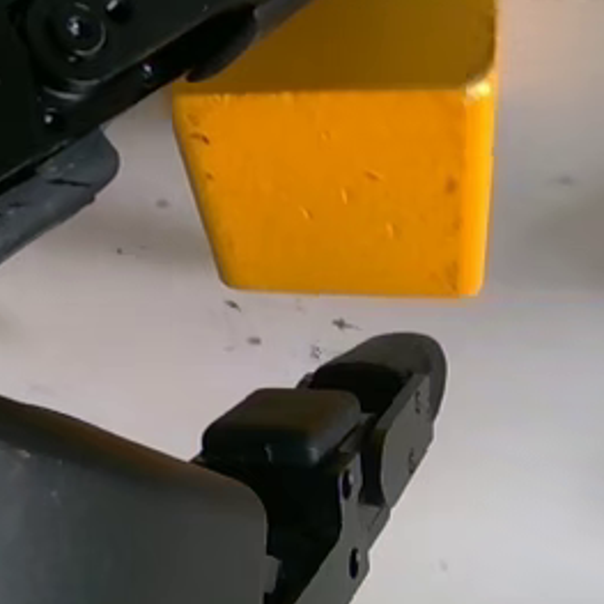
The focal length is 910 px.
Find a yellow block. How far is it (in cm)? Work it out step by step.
Pixel: (338, 150)
Opposite edges: (173, 93), (494, 93)
Apparent size = 494 - 173 = 321 px
Physical size: about 4.5 cm
Distance = focal length * physical size / apparent size = 910 * 4.5 / 321 = 12.8 cm
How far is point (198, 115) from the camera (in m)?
0.132
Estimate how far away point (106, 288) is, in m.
0.251
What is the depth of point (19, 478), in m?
0.070
